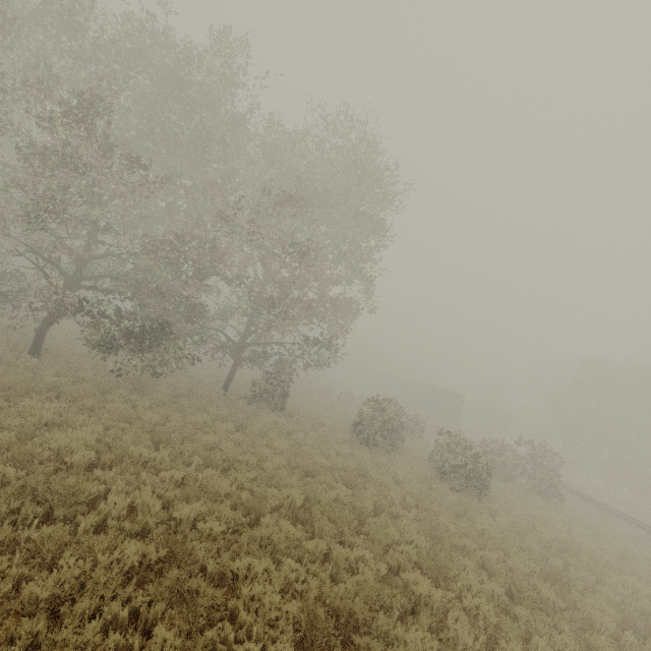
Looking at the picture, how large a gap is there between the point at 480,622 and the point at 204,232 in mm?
16220

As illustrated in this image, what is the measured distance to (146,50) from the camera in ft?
43.7

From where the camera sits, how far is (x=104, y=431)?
398 inches

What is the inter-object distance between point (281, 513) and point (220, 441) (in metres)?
4.51

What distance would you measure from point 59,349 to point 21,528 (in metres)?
15.2

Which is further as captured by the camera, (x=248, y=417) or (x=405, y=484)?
(x=248, y=417)

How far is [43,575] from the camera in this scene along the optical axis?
14.7 ft

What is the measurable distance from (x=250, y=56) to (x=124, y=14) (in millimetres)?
5323

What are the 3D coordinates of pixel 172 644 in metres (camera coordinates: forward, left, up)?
(4.12, 1.94, -4.04)

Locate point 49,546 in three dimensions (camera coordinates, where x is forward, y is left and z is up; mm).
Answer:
(4848, 4113, -3295)

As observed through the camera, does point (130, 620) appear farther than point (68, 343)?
No

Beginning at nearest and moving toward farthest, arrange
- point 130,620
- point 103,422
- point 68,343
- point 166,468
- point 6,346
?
1. point 130,620
2. point 166,468
3. point 103,422
4. point 6,346
5. point 68,343

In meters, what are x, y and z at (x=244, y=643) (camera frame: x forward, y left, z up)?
(4.27, 1.06, -4.17)

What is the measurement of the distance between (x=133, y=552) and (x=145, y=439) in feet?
15.7

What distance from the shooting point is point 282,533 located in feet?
22.0

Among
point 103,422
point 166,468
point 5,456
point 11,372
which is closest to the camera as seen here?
point 5,456

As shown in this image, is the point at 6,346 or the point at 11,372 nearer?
the point at 11,372

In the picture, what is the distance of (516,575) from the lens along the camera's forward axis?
8438mm

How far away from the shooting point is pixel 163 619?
4719mm

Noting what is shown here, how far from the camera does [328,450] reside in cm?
1470

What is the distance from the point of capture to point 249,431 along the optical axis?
561 inches

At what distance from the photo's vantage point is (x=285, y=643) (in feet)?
15.6
